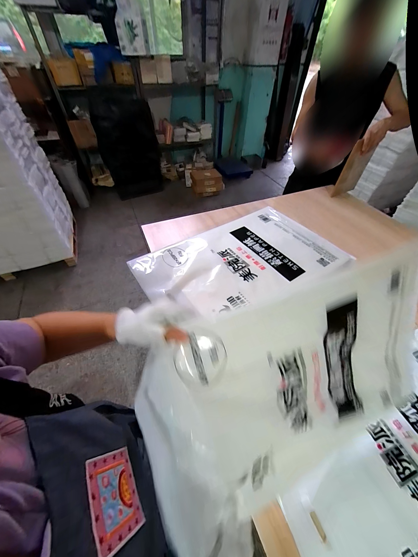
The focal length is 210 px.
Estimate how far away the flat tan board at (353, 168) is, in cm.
112.8
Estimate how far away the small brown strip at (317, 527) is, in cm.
39.6
